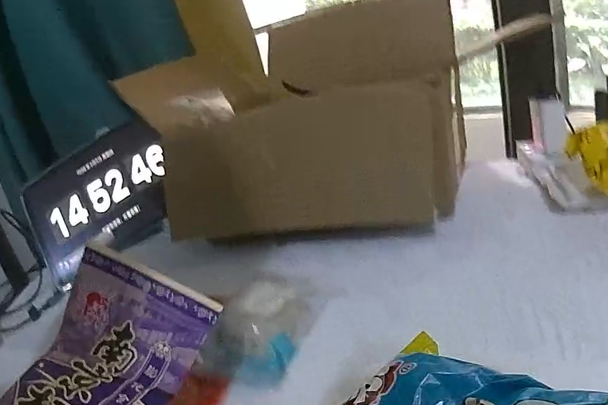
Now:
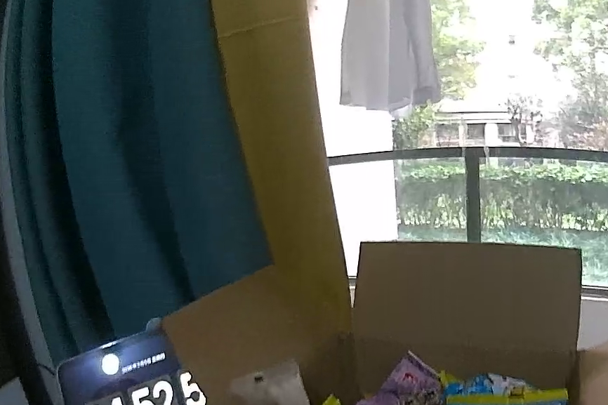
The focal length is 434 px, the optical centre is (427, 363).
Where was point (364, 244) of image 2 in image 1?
[271, 30]
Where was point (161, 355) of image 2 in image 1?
[110, 151]
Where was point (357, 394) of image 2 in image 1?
hidden
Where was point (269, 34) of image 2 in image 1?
out of view
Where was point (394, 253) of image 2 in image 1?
[296, 27]
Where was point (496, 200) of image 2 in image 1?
hidden
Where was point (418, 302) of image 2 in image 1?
[320, 56]
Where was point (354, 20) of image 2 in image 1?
out of view
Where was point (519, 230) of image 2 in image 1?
hidden
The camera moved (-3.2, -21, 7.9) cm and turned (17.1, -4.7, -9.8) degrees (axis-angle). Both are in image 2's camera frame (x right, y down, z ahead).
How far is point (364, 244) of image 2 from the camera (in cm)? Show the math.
Match in image 1: (271, 30)
Lens distortion: too large to triangulate
Depth by eye: about 52.2 cm
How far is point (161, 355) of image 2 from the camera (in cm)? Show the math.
Match in image 1: (110, 151)
Lens distortion: too large to triangulate
Depth by eye: about 45.9 cm
